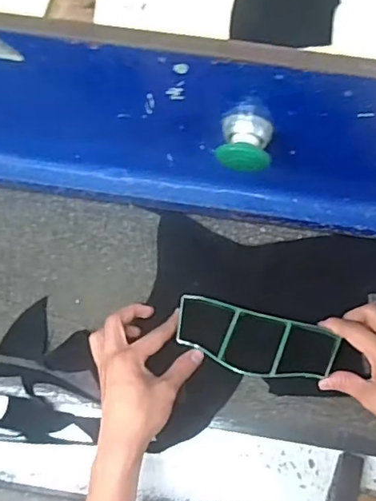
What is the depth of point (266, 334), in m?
0.542
